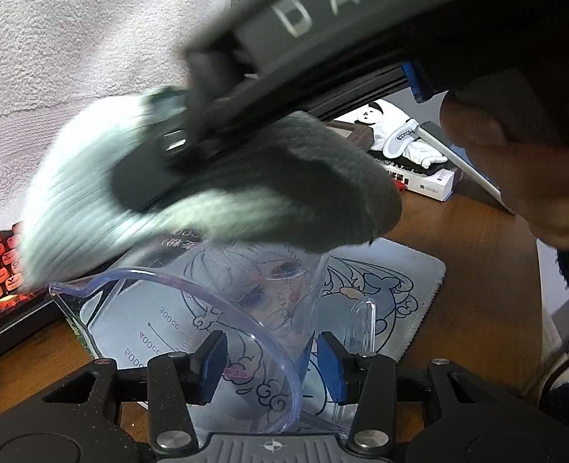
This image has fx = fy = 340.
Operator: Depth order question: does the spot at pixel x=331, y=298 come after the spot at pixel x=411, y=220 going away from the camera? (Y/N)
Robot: N
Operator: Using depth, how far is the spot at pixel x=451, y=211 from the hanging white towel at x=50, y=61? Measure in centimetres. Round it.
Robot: 43 cm
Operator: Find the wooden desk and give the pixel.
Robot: x=476, y=264
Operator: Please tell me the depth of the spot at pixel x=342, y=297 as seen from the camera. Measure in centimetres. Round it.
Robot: 20 cm
